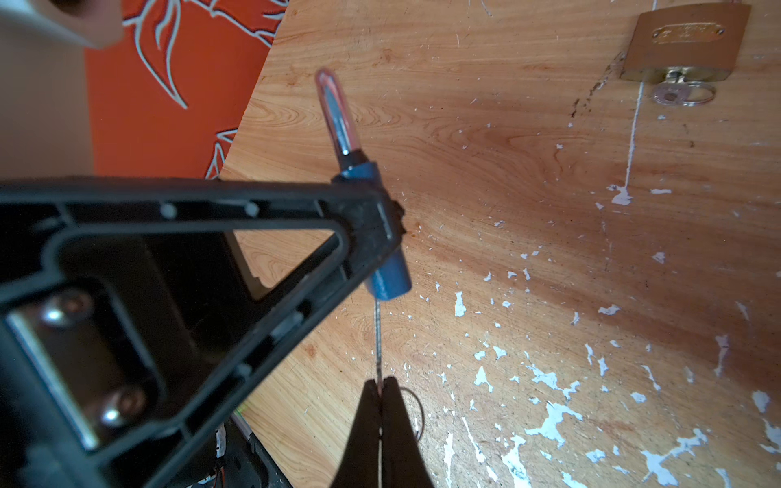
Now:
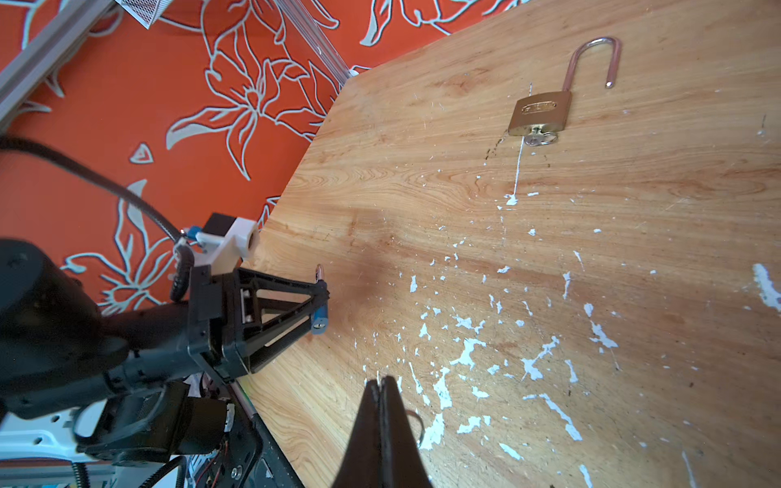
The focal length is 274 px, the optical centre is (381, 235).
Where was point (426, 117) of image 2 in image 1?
[458, 25]
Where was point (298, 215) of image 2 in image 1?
[267, 166]
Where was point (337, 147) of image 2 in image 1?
[311, 60]
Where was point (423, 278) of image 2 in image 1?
[475, 299]
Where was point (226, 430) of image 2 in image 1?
[219, 455]
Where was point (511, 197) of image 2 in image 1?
[621, 190]
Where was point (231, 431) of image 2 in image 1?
[226, 455]
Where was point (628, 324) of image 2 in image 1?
out of view
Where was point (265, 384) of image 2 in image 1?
[261, 404]
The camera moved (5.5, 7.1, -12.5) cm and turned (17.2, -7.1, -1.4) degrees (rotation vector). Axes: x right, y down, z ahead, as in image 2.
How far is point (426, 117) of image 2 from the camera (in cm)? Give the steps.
Same point in image 1: (458, 25)
Lens distortion: small, but non-square pixels can throw off triangulation
Depth by eye: about 47.1 cm
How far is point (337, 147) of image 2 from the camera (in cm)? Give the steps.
Same point in image 1: (311, 60)
Lens distortion: small, but non-square pixels can throw off triangulation
Depth by eye: about 63.2 cm
